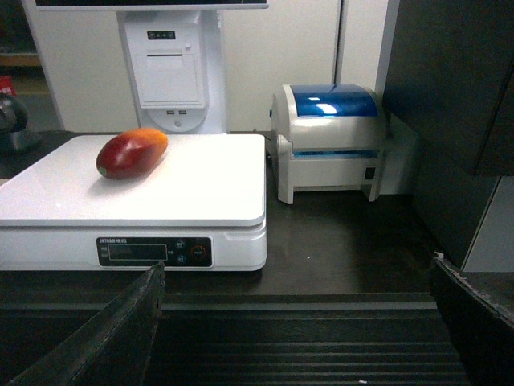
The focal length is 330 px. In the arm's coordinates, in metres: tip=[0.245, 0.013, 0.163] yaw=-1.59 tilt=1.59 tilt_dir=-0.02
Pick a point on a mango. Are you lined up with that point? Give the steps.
Mango: at (131, 154)
Going straight down, the gripper lands: below the picture
Offset right in the picture ≈ -0.180 m
Offset up in the picture ≈ 0.311 m
Picture right, in the arm's axes = (cos(yaw), sin(yaw)) = (cos(-1.59), sin(-1.59)) = (-0.019, -1.000)
Picture up, in the arm's axes = (-sin(yaw), cos(yaw)) = (1.000, -0.019)
Move = offset right × picture right + offset up × picture up = -0.180 × (-0.019, -1.000) + 0.311 × (1.000, -0.019) = (0.314, 0.174) m
Goal = tip + move = (0.245, 0.013) + (0.314, 0.174) = (0.559, 0.187) m
Distance to move = √(0.314² + 0.174²) = 0.359 m
Lined up (within 0.02 m)? 0.359 ≥ 0.02, so no
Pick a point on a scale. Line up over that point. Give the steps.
Scale: at (136, 233)
Going straight down, the gripper lands: below the picture
Offset right in the picture ≈ -0.152 m
Offset up in the picture ≈ 0.220 m
Picture right, in the arm's axes = (cos(yaw), sin(yaw)) = (cos(-1.59), sin(-1.59)) = (-0.019, -1.000)
Picture up, in the arm's axes = (-sin(yaw), cos(yaw)) = (1.000, -0.019)
Move = offset right × picture right + offset up × picture up = -0.152 × (-0.019, -1.000) + 0.220 × (1.000, -0.019) = (0.223, 0.148) m
Goal = tip + move = (0.245, 0.013) + (0.223, 0.148) = (0.468, 0.161) m
Distance to move = √(0.223² + 0.148²) = 0.268 m
Lined up before moving (within 0.02 m)? 0.268 ≥ 0.02, so no
